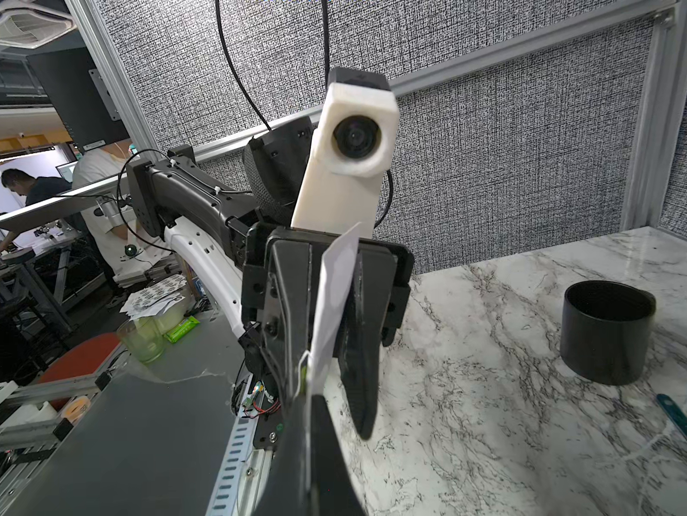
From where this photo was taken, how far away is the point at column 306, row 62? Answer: Maybe 59.2cm.
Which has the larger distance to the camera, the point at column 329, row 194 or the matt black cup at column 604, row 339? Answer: Farther: the matt black cup at column 604, row 339
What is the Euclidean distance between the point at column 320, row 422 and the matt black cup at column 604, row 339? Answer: Approximately 46.3cm.
